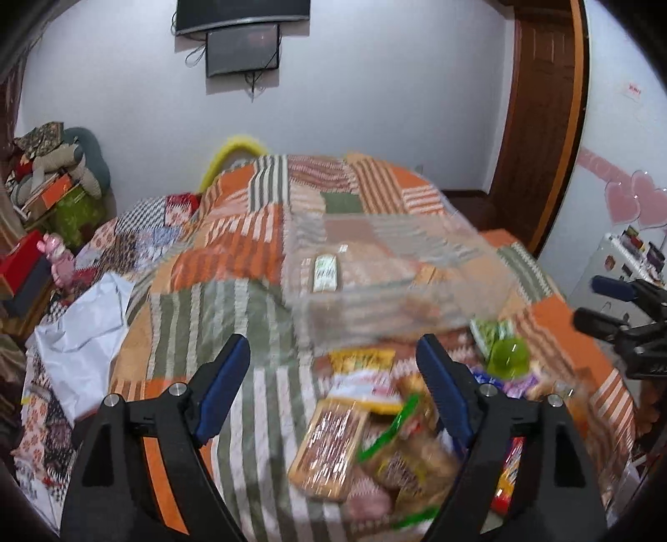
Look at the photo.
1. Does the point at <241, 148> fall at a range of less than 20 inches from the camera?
no
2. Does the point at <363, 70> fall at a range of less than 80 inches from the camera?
yes
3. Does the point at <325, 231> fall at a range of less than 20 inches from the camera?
yes
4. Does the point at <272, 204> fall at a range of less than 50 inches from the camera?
yes
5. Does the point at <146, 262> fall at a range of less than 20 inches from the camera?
no
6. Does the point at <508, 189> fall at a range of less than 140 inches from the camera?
yes
